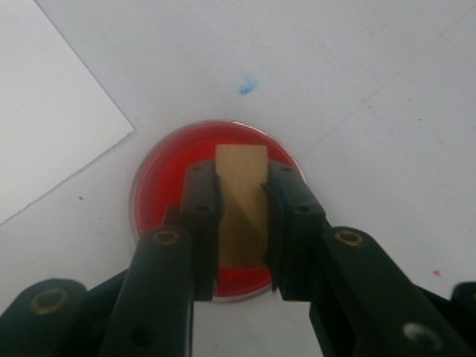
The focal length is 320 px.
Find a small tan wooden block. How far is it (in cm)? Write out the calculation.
Pixel: (240, 159)
Endpoints: (241, 146), (241, 267)
Apparent span = 267 - 146 = 121 px
Actual span ≈ 3.5 cm
Depth = focal length × actual span / apparent span = 320 × 3.5 / 121 = 9.3 cm
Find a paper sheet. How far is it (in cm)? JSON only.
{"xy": [9, 118], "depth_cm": 15.4}
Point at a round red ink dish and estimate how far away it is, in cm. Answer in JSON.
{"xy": [188, 148], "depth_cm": 14.6}
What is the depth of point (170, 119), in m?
0.162
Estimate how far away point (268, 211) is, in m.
0.093
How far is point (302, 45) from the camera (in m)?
0.182
